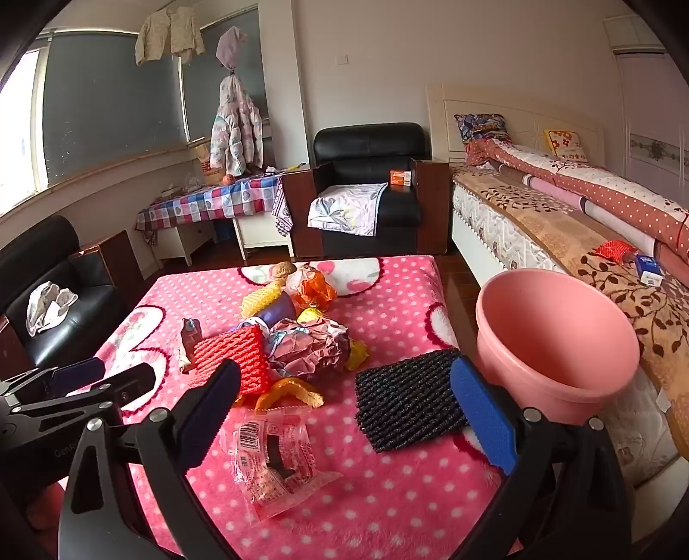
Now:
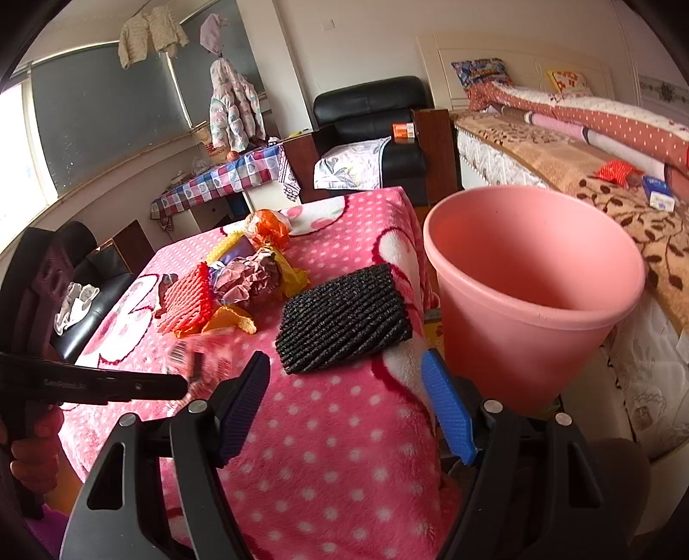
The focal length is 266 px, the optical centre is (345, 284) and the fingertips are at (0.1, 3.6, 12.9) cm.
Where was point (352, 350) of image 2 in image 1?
[442, 430]
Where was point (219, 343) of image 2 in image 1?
[294, 424]
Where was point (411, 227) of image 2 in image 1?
[444, 300]
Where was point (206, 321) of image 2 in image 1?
[264, 392]
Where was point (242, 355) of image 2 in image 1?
[312, 430]
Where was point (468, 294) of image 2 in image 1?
[511, 369]
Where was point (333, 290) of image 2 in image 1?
[411, 372]
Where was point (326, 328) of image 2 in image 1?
[414, 410]
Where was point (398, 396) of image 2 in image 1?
[482, 463]
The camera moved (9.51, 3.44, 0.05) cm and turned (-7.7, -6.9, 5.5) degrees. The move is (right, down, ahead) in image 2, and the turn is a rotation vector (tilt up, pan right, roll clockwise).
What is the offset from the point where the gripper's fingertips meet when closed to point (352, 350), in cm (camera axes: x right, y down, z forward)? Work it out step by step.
In image 1: (442, 430)
Lens distortion: too large to triangulate
Depth by eye ≈ 16.5 cm
Right of the camera = (x − centre x) × depth / focal length = (352 − 345) × 16.5 / 266 = 0.4 cm
Down from the camera = (y − centre y) × depth / focal length = (350 − 284) × 16.5 / 266 = 4.1 cm
Offset = (right, down, depth) − fingertips = (0.4, 4.1, 16.5) − (0.1, 3.6, 12.9) = (0.3, 0.5, 3.6) cm
Between the fingers? no
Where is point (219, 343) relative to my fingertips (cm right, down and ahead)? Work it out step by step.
In image 1: (294, 424)
Lens distortion: large, but it mostly cancels out here
Without the rotation = (294, 424) rotated by (7.7, 6.9, -5.5) degrees = (340, 382)
Shift in x = 340 − 219 = 121 px
Pixels from centre = 340 − 345 = -5 px
Depth = (focal length × move right − pixels from centre × move ahead) / shift = (266 × 9.51 − (-5) × 0.05) / 121 = (2529.66 − (-0.25)) / 121 = 2529.91 / 121 = 20.9 cm
Right of the camera ≈ -11.0 cm
Down from the camera ≈ 5.2 cm
Offset = (right, down, depth) − fingertips = (-11.0, 5.2, 20.9) − (0.1, 3.6, 12.9) = (-11.1, 1.6, 8.0) cm
Between the fingers? no
